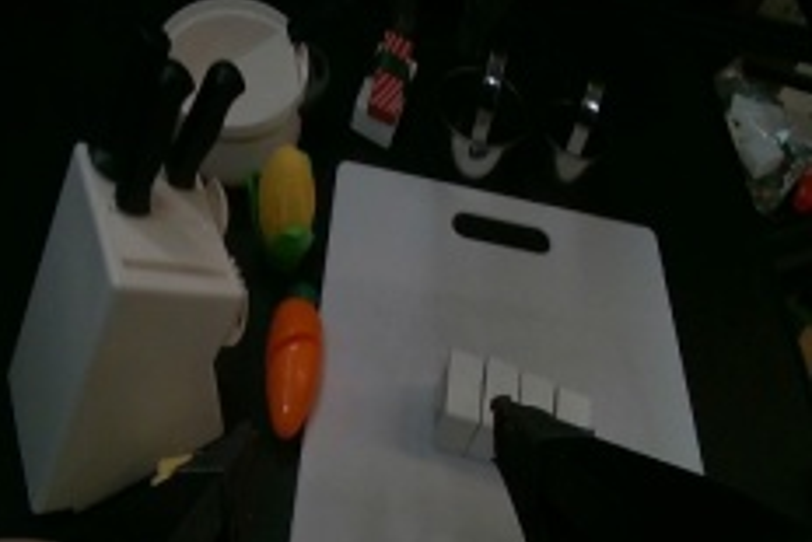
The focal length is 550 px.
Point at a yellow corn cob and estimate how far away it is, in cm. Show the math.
Location: (288, 183)
Edge pixels: (260, 194), (313, 194)
Span in pixels = 313 - 260 = 53 px
True span ≈ 3.4 cm
Distance from the camera = focal length * true span / span in pixels = 550 * 3.4 / 53 = 35.3 cm
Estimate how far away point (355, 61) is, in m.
0.502
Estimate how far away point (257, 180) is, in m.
0.371
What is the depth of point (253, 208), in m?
0.372
